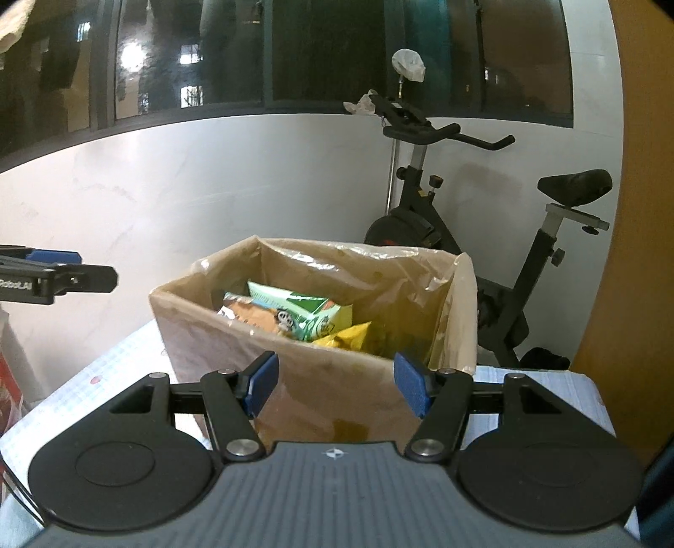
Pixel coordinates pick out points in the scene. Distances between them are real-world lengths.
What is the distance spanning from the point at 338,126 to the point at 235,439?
1453mm

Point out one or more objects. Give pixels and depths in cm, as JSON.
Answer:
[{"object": "cardboard box", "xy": [295, 380], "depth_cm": 21.5}]

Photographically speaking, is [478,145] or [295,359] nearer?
[295,359]

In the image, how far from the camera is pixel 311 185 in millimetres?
1326

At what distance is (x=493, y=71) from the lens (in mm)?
1026

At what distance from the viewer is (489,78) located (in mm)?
1060

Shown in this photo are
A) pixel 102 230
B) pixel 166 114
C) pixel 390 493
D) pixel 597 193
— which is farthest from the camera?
pixel 166 114

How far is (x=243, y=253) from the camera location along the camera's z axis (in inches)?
15.62

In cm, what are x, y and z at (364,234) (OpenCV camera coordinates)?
(13.0, -23.9, 157.4)

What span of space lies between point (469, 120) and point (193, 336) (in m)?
1.327

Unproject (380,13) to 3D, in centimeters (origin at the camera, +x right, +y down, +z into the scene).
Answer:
(23.5, -150.9, 127.3)

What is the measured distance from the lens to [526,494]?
0.038 meters

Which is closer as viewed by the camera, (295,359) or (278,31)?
(295,359)

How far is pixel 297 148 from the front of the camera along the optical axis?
1233 mm

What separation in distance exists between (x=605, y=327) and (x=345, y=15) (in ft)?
5.607

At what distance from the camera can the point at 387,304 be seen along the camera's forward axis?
1.202 feet

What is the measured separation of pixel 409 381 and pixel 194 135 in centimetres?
119.3

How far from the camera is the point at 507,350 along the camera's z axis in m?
0.965
